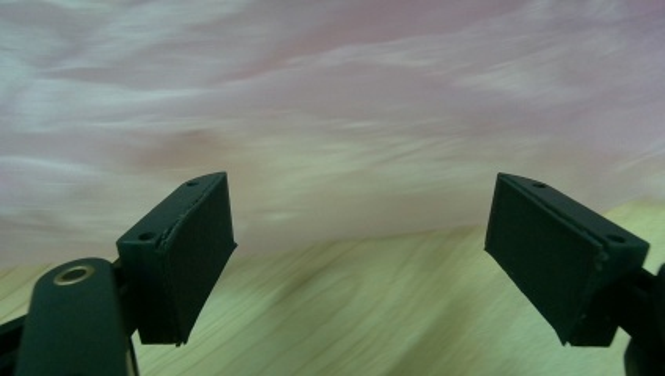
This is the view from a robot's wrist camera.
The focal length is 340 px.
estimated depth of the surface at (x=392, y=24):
0.18 m.
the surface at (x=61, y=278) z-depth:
0.06 m.
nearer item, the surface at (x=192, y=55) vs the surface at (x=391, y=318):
The surface at (x=391, y=318).
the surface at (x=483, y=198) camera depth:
0.13 m.
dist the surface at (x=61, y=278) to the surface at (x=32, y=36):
0.23 m.
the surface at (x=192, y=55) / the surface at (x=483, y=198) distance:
0.17 m.
